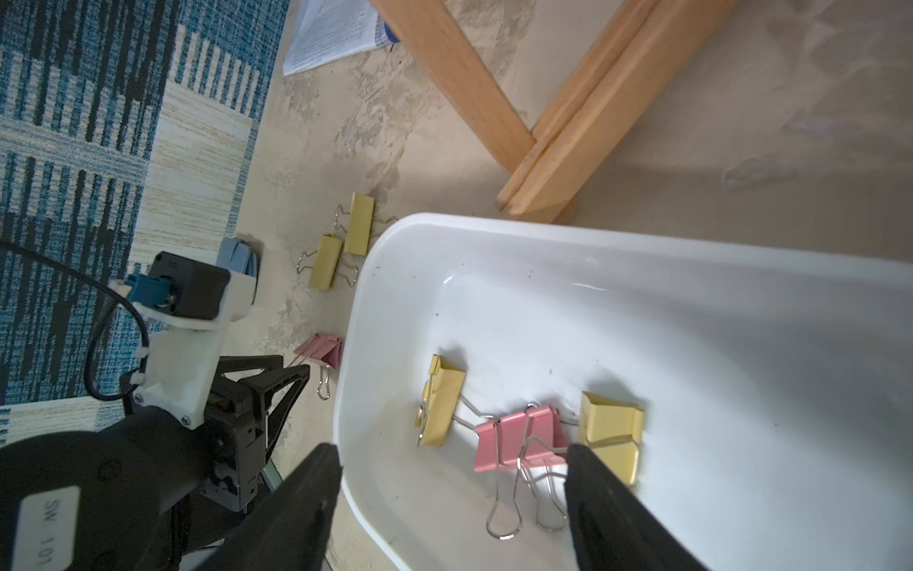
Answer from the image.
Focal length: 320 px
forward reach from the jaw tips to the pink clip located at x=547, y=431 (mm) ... 59
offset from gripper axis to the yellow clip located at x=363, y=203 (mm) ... 83 left; 17 up
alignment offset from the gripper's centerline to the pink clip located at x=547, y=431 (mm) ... 51 right; 56 down
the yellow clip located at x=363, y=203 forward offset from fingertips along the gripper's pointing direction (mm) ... 231
